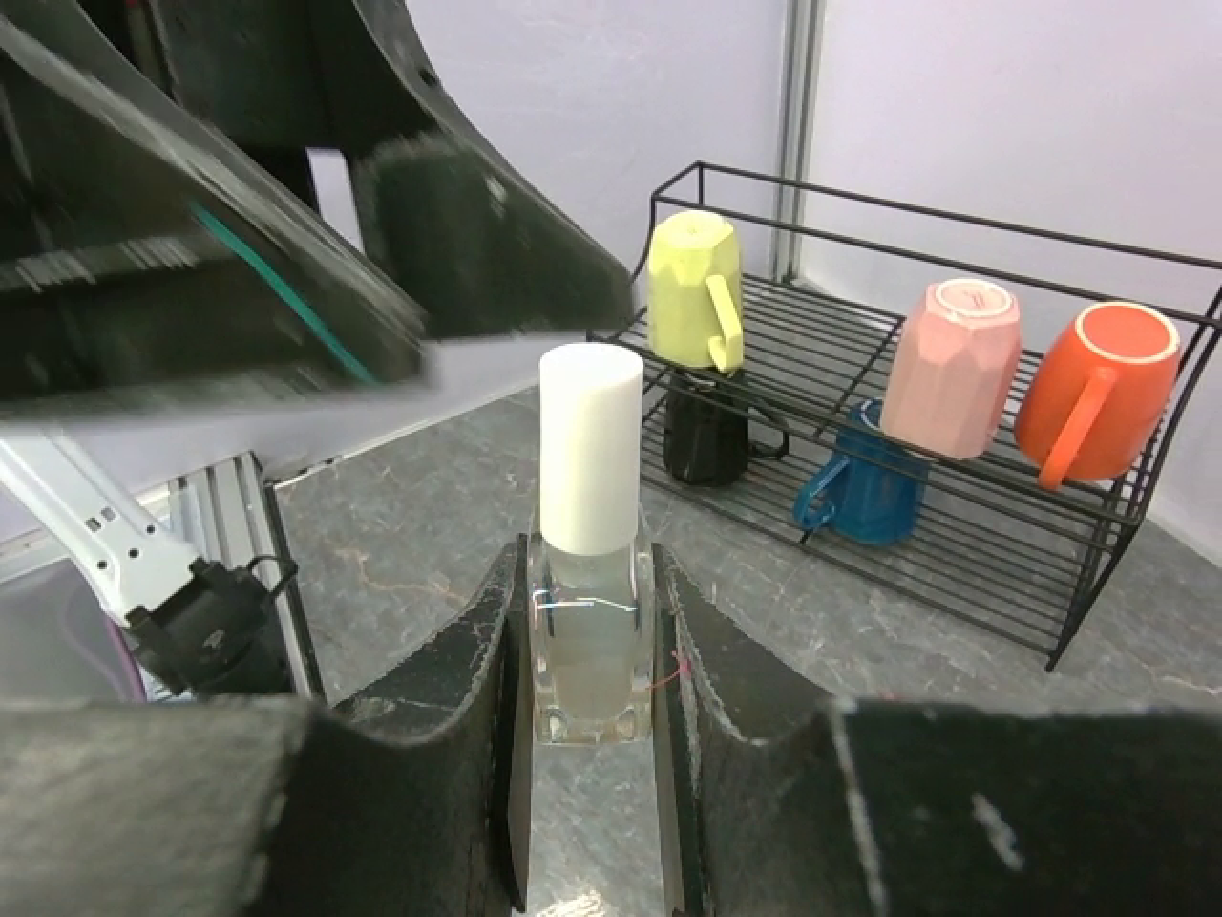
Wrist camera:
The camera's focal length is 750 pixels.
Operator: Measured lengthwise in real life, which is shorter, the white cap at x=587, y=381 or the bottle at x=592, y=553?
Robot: the white cap
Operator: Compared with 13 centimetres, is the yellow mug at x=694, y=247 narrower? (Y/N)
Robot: Y
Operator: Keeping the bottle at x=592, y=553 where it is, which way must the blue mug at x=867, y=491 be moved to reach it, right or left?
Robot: left
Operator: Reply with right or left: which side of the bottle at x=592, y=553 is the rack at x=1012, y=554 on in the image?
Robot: right
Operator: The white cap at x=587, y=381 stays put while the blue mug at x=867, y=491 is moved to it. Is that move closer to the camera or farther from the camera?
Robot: closer
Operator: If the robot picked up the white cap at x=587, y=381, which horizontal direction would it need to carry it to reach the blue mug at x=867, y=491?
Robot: right
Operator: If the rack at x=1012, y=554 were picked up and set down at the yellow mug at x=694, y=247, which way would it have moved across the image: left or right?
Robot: left
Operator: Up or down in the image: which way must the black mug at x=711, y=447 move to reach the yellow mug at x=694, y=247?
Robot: up
